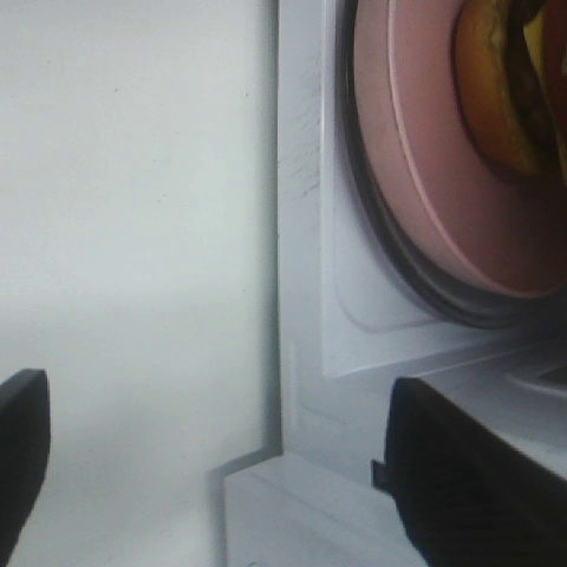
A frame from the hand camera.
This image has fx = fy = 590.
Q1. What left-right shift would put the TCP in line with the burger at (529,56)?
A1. Around 12.1 cm right.

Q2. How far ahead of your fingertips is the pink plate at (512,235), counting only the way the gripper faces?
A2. About 16.8 cm, forward only.

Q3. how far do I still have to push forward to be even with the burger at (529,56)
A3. I'd say 14.2 cm.

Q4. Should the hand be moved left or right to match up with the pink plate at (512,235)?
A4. My answer: right.

